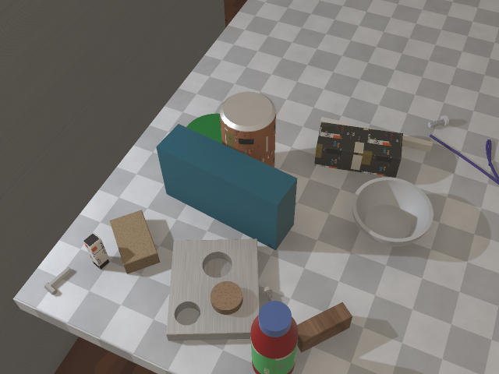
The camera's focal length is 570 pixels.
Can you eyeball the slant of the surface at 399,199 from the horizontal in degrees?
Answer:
54°
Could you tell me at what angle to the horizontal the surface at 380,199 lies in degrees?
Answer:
49°
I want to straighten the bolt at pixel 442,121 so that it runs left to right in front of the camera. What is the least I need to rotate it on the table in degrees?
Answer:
20°
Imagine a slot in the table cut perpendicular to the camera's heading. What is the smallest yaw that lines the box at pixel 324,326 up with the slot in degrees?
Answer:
27°
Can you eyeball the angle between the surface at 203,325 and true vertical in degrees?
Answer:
90°
